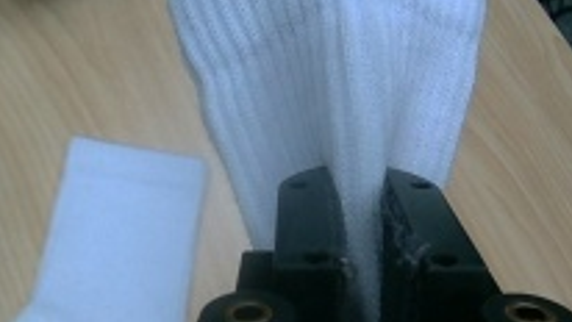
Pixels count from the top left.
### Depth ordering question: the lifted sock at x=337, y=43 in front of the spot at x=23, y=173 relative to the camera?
yes

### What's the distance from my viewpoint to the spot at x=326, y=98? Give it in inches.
4.4in

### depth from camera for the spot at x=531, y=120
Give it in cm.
42.0cm

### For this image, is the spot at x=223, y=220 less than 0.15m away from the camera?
no

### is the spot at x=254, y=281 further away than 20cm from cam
no

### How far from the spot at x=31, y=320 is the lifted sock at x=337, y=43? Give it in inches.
8.9in

